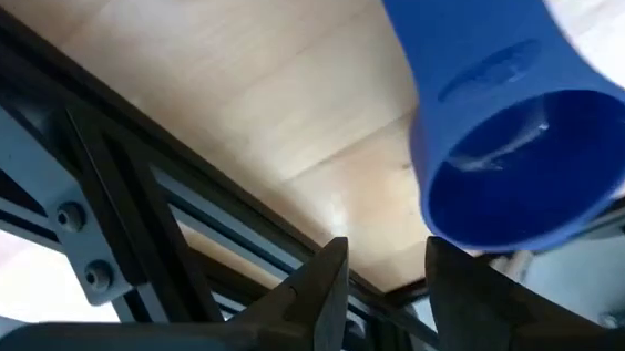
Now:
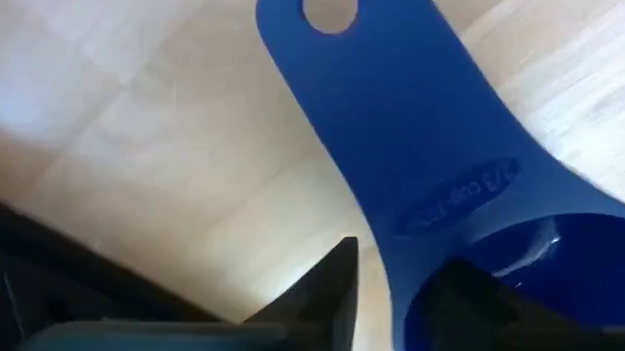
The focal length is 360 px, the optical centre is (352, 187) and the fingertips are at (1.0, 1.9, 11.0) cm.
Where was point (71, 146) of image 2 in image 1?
out of view
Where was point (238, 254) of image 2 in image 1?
[264, 123]
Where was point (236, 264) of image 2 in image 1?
[261, 132]
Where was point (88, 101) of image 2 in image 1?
out of view
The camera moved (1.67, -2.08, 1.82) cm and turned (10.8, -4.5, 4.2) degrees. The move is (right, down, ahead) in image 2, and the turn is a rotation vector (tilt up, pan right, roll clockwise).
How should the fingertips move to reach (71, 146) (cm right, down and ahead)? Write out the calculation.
Match in image 1: out of view, so can't triangulate
Estimated depth ≈ 9.9 cm
Right of the camera = (x - centre x) * depth / focal length = (71 - 352) * 9.9 / 360 = -7.7 cm
Down from the camera = (y - centre y) * depth / focal length = (146 - 187) * 9.9 / 360 = -1.1 cm
From the fingertips = (right, down, depth) - fingertips = (-7.7, -1.1, 9.9) - (1.0, 1.9, 11.0) = (-8.7, -3.0, -1.1) cm
Is that point where the fingertips would close? no
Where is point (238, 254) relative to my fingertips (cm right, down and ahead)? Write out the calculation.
Match in image 1: (264, 123)
Lens distortion: small
Corrected for the turn = (264, 123) rotated by (-10.8, 4.5, -4.2) degrees = (293, 197)
Disparity in y = 197 - 254 = -57 px
Pixels from centre = 197 - 187 = 10 px
Depth = (focal length * move down - pixels from centre * move ahead) / disparity = (360 * (-2.08) - 10 * 1.82) / (-57) = (-748.8 - 18.2) / (-57) = -767 / (-57) = 13.5 cm
Right of the camera = (x - centre x) * depth / focal length = (238 - 352) * 13.5 / 360 = -4.3 cm
Down from the camera = (y - centre y) * depth / focal length = (254 - 187) * 13.5 / 360 = 2.5 cm
From the fingertips = (right, down, depth) - fingertips = (-4.3, 2.5, 13.5) - (1.0, 1.9, 11.0) = (-5.3, 0.6, 2.5) cm
Is that point where the fingertips would close? no
